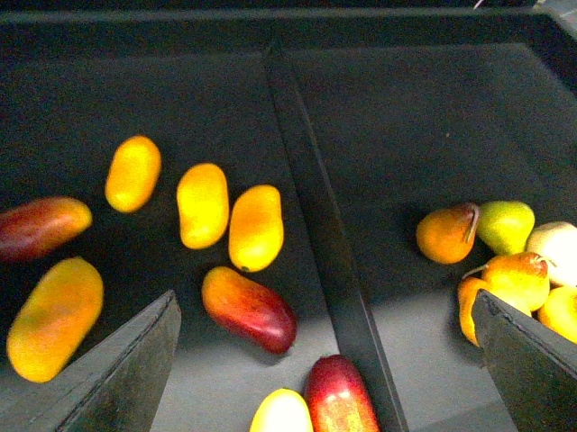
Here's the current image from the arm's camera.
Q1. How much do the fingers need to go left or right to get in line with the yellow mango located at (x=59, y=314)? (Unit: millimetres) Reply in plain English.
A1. The side-to-side move that centers the gripper on the yellow mango located at (x=59, y=314) is 232 millimetres left.

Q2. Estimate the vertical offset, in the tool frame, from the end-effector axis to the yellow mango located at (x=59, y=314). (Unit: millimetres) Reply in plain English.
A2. For the arm to point straight at the yellow mango located at (x=59, y=314), its up/down shift in the gripper frame is 183 millimetres down.

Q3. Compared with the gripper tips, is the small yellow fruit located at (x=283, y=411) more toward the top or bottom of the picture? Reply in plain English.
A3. The small yellow fruit located at (x=283, y=411) is closer to the bottom edge than the gripper tips.

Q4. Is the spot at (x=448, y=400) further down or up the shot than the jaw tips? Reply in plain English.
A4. In the shot, the spot at (x=448, y=400) appears further down.

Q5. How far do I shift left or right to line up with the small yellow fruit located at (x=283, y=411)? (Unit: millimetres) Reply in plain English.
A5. The TCP must translate sideways to align with the small yellow fruit located at (x=283, y=411), by 13 millimetres left.

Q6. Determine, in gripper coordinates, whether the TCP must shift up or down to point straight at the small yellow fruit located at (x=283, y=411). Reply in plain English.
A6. In the tool frame, pointing straight at the small yellow fruit located at (x=283, y=411) requires the gripper to move down.

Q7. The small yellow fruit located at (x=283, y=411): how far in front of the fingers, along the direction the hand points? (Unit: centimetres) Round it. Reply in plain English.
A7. The approach-axis offset between the TCP and the small yellow fruit located at (x=283, y=411) is 12 centimetres.

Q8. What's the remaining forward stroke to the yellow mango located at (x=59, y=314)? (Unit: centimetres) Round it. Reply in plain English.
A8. Along the gripper's pointing direction, the yellow mango located at (x=59, y=314) lies ahead of the fingertips by 18 centimetres.

